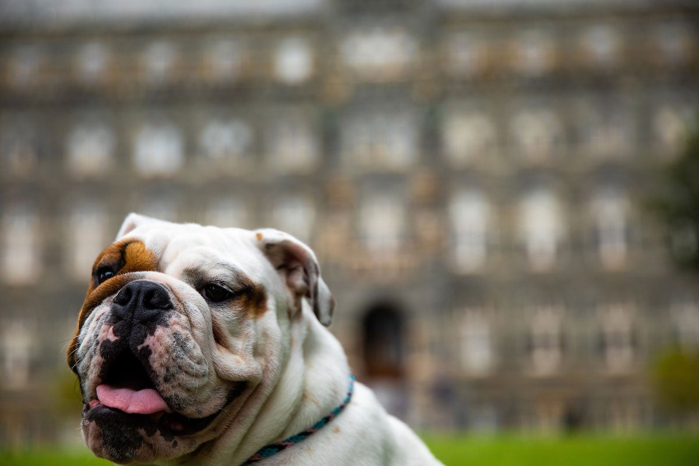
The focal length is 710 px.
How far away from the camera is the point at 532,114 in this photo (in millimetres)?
24312

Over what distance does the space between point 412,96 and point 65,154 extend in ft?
40.9

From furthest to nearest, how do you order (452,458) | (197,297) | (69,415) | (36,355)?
(36,355)
(69,415)
(452,458)
(197,297)

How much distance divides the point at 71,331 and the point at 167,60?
33.3 ft

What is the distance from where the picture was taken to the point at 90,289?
8.04 feet

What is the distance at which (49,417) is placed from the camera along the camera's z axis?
23234 millimetres

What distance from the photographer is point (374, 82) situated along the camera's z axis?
2391 cm

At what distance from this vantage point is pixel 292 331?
2492mm

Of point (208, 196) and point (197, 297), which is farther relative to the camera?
point (208, 196)

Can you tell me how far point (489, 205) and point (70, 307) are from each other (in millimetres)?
14630

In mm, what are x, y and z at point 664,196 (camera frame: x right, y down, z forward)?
(4776, -551, 10719)

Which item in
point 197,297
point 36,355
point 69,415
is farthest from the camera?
point 36,355

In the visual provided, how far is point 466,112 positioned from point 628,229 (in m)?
6.65

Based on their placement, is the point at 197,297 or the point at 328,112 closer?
the point at 197,297

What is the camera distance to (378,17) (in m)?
24.3

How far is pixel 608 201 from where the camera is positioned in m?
23.8

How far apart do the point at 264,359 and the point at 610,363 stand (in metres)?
22.6

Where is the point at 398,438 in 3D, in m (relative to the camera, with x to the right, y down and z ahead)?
(0.18, 0.75, 2.59)

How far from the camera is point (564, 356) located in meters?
22.9

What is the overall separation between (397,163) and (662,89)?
9.62 meters

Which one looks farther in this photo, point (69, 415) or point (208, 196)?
point (208, 196)

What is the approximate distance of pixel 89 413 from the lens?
2096 millimetres

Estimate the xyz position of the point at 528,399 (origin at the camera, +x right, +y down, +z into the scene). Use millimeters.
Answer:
(5702, 5330, 22609)
